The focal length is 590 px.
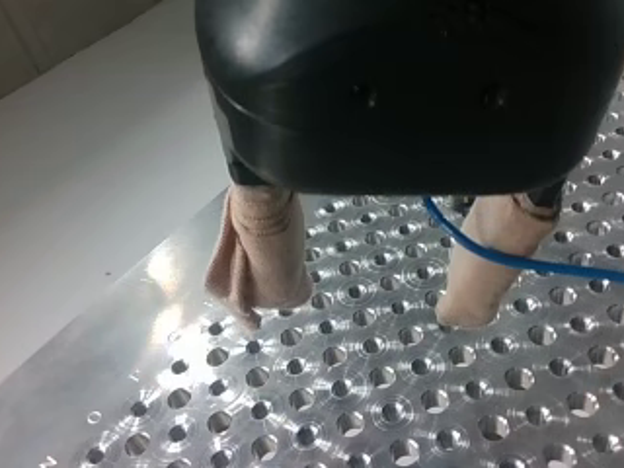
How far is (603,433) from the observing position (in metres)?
0.168

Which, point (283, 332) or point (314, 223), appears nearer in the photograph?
point (283, 332)

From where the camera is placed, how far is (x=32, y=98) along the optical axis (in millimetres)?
2198

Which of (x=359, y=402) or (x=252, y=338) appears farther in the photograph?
(x=252, y=338)

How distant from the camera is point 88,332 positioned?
24.8 centimetres

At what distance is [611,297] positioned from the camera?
0.670 ft

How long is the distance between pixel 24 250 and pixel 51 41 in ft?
3.993

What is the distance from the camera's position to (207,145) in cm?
169.5

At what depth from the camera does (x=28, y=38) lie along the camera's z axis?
7.560 feet

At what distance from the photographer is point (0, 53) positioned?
2.239m

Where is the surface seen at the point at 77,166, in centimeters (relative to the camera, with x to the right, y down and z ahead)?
(-67.2, -19.2, 175.8)

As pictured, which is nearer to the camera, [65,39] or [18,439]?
[18,439]

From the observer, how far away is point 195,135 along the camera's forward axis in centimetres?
175.5

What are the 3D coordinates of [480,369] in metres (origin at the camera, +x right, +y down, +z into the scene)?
(0.056, 0.045, 0.194)

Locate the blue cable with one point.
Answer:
(591, 272)

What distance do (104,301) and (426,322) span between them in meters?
0.139

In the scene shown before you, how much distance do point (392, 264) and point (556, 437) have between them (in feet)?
0.307

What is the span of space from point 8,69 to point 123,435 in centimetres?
240.9
